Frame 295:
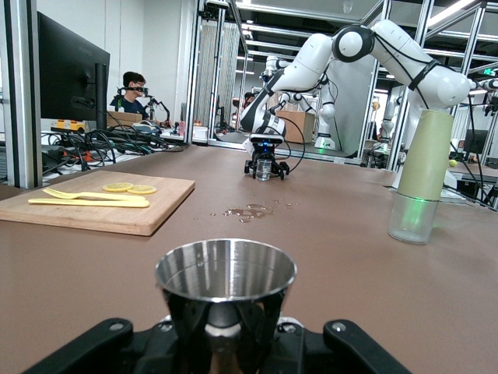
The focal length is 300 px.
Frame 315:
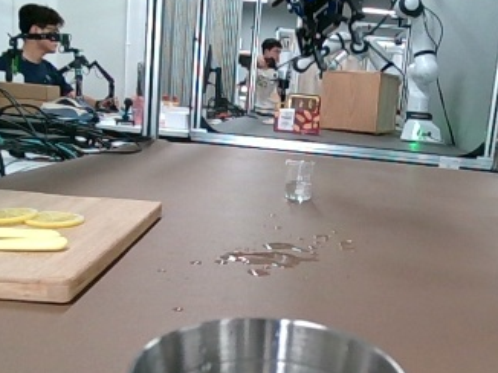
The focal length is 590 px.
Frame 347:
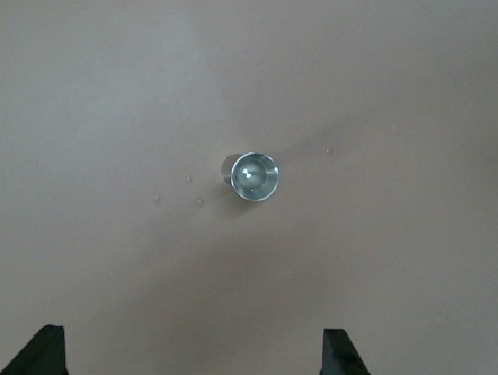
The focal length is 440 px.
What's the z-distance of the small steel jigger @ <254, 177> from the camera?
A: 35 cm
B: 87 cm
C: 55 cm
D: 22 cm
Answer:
C
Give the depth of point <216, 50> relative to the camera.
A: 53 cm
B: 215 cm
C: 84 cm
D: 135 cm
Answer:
A
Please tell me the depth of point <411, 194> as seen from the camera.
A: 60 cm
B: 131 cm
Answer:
A
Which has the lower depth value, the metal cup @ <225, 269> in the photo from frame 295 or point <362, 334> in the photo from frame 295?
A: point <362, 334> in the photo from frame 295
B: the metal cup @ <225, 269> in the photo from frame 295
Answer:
A
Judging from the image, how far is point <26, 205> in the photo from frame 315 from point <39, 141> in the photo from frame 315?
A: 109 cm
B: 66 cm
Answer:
B
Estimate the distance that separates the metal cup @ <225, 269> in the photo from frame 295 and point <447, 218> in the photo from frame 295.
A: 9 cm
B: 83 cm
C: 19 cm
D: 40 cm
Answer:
B
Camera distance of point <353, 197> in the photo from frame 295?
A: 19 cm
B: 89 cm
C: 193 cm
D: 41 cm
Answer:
B
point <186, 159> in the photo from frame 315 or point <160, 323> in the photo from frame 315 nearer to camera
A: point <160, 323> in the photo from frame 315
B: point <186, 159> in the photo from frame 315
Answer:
A
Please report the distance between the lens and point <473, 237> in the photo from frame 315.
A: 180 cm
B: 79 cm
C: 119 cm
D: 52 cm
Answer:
B
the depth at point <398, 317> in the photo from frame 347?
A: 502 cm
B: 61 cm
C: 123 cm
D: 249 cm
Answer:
B
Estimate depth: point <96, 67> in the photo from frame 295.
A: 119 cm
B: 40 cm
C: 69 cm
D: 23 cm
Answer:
A
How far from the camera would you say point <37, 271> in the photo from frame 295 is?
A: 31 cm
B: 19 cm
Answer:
A
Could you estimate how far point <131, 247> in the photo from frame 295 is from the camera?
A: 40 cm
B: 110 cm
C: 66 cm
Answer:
A
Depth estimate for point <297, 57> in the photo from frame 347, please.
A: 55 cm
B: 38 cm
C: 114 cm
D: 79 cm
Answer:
A
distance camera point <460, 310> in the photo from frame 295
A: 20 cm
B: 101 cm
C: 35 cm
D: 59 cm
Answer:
C
